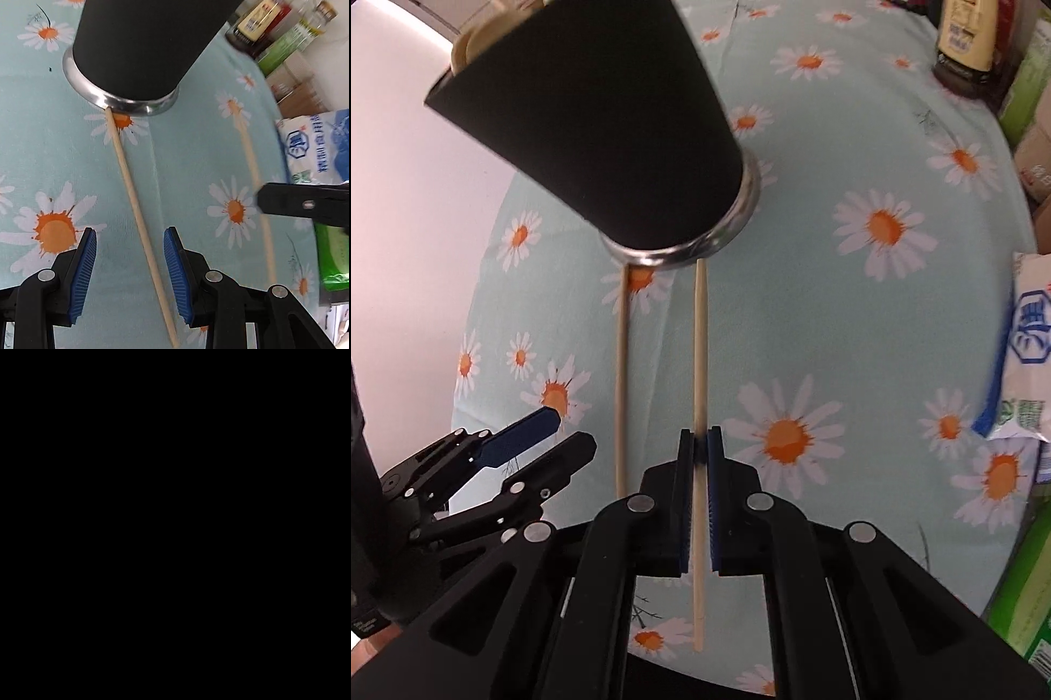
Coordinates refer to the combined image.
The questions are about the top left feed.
The blurred chopstick seen at (254, 168) to pixel (59, 89), how far? Answer in millimetres. Roughly is fine. Format: JSON
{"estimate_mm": 214}

The black holder seen at (160, 15) to pixel (243, 11), how far? Answer in millimetres. Roughly is fine. Format: JSON
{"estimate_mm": 406}

Pixel (203, 123) to pixel (98, 35), how far? Answer in millimetres. Roughly is fine. Format: JSON
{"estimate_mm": 135}

Pixel (62, 105) to pixel (76, 91), how far? Answer in millimetres. Roughly is fine. Format: JSON
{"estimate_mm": 19}

Tell me by how much pixel (243, 11) is farther from the camera than the blurred chopstick seen at (254, 168). Answer in millimetres. Roughly is fine. Format: JSON
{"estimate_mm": 132}

What distance separates the black holder seen at (160, 15) from the camera? Answer in millimetres. Roughly is fine. Format: JSON
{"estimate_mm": 110}

I want to know how far pixel (98, 35) is from the camera. Answer in millimetres. Roughly is fine. Format: JSON
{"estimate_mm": 129}

Taking 100 mm as the threshold, is pixel (62, 105) beyond it from the camera? Format: JSON
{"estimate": true}

